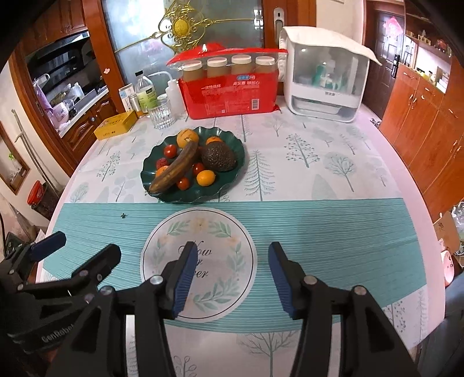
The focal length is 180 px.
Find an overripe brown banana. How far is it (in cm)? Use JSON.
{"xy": [176, 170], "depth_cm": 31.5}
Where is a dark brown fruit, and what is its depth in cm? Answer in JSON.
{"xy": [218, 157], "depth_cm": 33.7}
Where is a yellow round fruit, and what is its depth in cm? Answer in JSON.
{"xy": [205, 178], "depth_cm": 33.6}
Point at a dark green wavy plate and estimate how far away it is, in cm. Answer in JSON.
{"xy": [197, 192], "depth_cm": 34.1}
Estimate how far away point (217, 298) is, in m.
0.237
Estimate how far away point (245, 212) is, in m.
0.318
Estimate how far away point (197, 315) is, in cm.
22.3
